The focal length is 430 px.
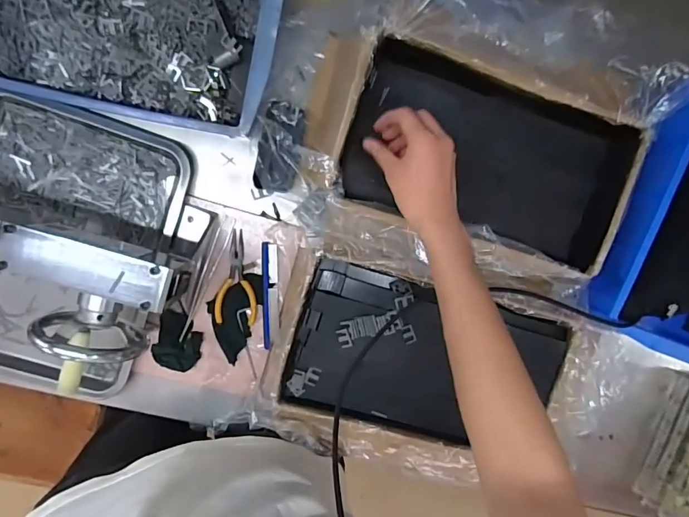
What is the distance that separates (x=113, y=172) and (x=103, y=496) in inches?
14.48

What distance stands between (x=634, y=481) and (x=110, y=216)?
88.2 centimetres

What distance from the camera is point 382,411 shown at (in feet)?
1.962

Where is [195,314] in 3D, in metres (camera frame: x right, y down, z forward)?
(-0.200, 0.075, 0.582)

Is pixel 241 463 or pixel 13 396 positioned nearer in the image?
pixel 241 463

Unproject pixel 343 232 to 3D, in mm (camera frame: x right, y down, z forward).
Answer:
(-1, -34, 547)

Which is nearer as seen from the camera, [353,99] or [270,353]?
[353,99]

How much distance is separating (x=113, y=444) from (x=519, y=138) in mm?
710

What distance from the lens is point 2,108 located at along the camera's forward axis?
0.518m

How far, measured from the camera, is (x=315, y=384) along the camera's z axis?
1.869 ft

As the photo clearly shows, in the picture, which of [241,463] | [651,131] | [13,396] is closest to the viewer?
[241,463]

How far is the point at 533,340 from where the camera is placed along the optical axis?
0.605 metres

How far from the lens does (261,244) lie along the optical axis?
1.885 ft

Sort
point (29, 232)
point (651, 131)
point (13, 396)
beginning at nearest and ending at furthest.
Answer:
point (29, 232)
point (651, 131)
point (13, 396)

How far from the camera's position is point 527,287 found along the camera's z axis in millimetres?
594

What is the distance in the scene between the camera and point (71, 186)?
54.1 centimetres

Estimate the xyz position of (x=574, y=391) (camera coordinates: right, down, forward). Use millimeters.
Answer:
(320, 185, 600)

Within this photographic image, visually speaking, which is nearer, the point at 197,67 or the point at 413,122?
the point at 413,122

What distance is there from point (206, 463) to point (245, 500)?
0.077 m

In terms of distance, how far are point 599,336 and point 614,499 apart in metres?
0.280

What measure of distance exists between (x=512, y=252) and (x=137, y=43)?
0.513m

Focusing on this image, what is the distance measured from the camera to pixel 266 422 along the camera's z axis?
21.42 inches

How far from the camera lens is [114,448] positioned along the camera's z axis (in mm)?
581
